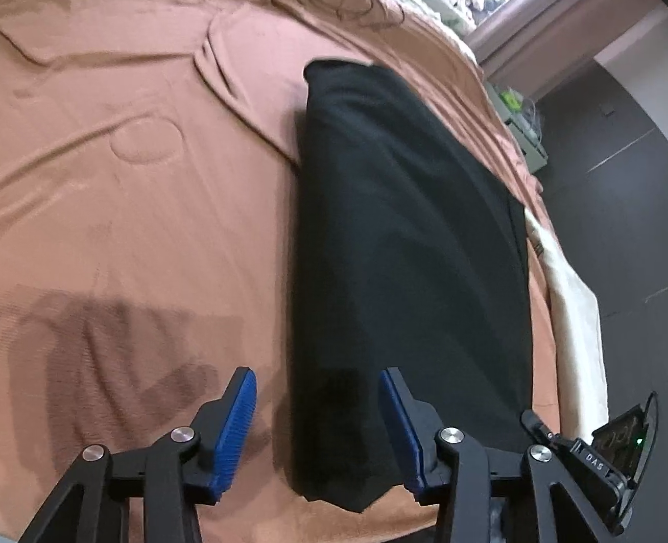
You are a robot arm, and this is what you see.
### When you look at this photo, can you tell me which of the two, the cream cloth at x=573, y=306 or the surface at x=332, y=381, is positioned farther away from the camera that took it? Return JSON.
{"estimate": "cream cloth at x=573, y=306"}

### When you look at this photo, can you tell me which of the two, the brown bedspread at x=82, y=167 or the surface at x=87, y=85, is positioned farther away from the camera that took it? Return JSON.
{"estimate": "surface at x=87, y=85"}

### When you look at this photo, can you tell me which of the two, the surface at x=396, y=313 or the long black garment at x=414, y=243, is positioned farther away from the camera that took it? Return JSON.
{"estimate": "long black garment at x=414, y=243"}

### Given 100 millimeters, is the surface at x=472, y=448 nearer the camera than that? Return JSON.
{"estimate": true}

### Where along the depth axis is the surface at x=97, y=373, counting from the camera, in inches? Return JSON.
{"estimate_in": 4.2}

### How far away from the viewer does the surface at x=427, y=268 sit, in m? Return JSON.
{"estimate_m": 0.181}

